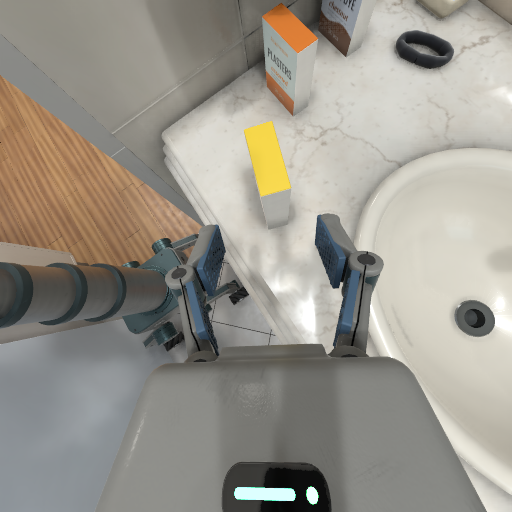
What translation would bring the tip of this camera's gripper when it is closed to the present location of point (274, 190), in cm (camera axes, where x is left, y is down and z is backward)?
(-0.8, -4.8, -4.0)

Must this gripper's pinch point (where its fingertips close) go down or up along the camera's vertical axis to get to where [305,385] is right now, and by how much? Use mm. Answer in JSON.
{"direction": "down", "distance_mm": 40}

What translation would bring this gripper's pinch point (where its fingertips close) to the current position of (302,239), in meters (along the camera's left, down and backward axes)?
(-0.055, -0.013, -0.139)

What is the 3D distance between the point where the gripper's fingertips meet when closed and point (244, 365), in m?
0.09

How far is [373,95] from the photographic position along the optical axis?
29.3 centimetres

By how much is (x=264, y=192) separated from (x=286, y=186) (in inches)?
0.78

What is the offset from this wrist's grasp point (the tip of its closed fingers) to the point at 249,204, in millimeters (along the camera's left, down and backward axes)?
(18, -66, -156)

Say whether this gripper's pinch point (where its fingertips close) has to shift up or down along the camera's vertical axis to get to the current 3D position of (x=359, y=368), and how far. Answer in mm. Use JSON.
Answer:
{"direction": "down", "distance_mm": 37}

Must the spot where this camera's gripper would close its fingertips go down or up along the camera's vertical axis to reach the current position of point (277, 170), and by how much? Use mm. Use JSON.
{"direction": "up", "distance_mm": 67}

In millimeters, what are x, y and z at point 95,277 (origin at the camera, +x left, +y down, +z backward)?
(402, 54, -503)

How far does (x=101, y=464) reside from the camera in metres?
0.61

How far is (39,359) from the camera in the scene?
62.2 centimetres

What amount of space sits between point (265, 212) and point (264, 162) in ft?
0.17

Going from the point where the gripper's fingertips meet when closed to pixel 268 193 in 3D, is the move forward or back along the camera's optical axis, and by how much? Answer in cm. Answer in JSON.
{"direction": "forward", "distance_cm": 4.1}

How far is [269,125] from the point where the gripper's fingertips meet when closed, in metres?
0.12

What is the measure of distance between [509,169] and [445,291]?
20.0 centimetres

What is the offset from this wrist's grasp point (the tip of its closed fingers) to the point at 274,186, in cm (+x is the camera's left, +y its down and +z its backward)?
(-0.8, -5.2, -4.1)

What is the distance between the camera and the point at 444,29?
295mm

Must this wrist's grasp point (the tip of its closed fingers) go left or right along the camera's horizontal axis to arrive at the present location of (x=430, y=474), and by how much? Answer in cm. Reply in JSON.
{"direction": "right", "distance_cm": 2.2}

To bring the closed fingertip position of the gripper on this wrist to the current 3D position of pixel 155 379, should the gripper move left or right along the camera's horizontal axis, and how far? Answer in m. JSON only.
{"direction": "left", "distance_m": 0.035}
